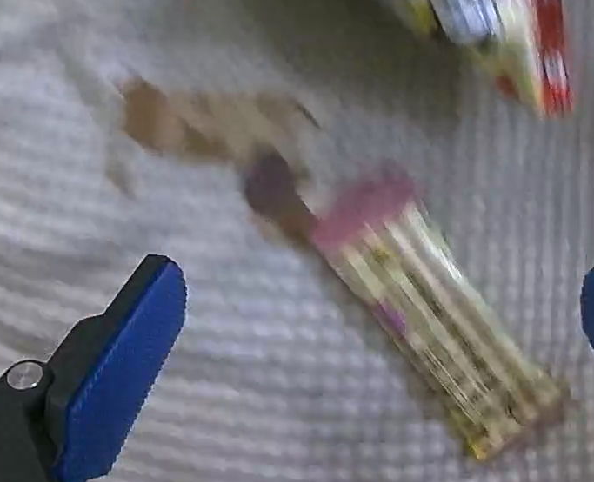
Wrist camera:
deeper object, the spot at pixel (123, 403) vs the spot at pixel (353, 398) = the spot at pixel (353, 398)
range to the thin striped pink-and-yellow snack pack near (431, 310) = 0.163 m
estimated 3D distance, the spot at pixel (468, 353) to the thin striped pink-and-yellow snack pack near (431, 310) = 0.019 m
